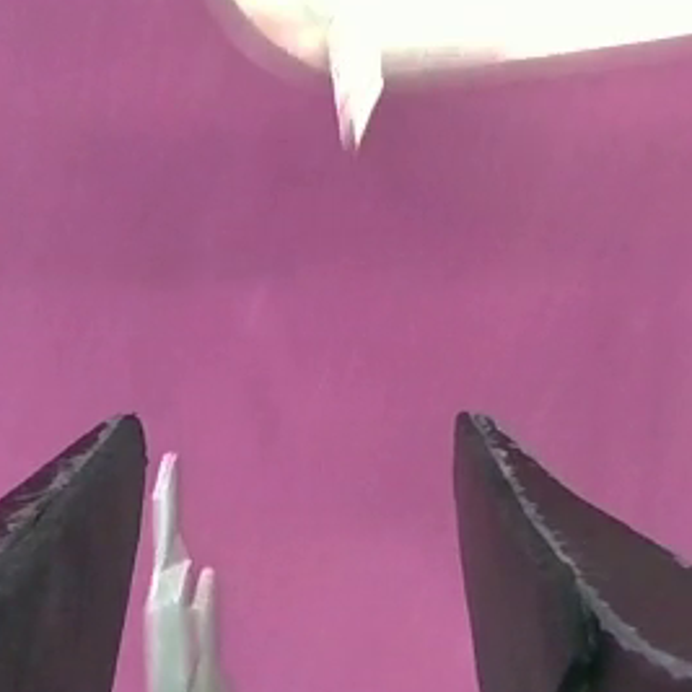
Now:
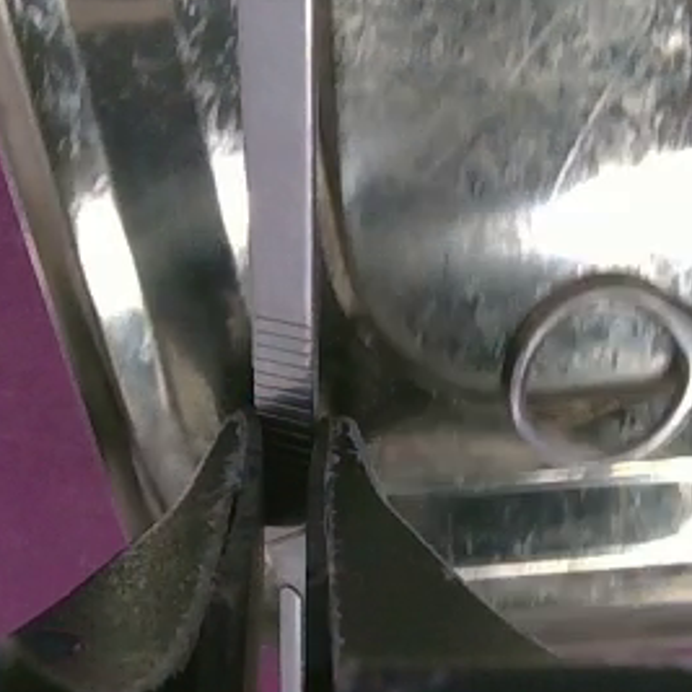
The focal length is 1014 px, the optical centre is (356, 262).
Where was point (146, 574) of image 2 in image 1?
on the gripper
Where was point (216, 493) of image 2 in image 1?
on the gripper
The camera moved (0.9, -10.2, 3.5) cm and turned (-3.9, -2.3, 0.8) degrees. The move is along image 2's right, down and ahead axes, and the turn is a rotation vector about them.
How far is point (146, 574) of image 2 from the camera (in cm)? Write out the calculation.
Same point in image 1: it moves with the camera, so can't triangulate
Estimated depth ≈ 8.8 cm
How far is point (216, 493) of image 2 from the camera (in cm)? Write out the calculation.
Same point in image 1: it moves with the camera, so can't triangulate
Estimated depth ≈ 11.0 cm
